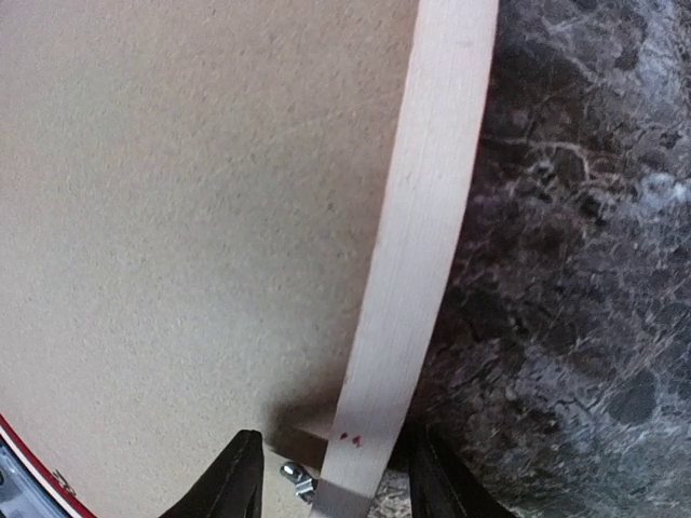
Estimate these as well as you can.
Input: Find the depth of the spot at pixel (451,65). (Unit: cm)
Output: Close to 6.7cm.
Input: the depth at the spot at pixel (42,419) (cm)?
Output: The spot at pixel (42,419) sits about 18.5cm away.
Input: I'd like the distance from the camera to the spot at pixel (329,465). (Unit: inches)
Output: About 3.5in from the camera.
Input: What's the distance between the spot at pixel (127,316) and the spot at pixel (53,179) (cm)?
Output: Around 8.1cm, point to point.
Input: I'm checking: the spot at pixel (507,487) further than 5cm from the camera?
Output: Yes.
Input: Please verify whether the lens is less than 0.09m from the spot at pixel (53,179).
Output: No.
